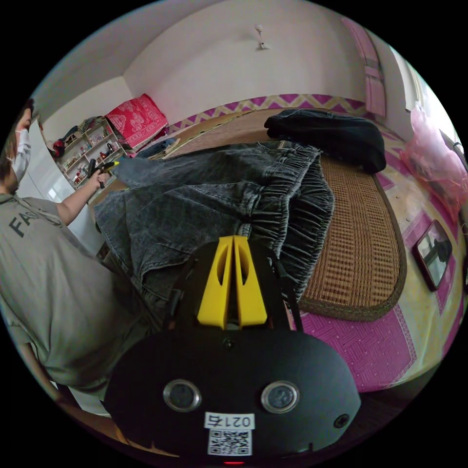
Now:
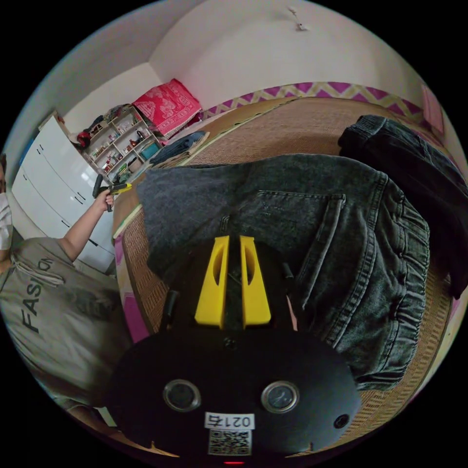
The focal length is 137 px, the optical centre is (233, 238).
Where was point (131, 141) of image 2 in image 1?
[101, 153]
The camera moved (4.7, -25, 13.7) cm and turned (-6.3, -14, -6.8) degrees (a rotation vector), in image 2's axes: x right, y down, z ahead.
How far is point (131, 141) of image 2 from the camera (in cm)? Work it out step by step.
Same point in image 1: (101, 153)
Lens distortion: too large to triangulate
Estimated depth ≈ 176.0 cm
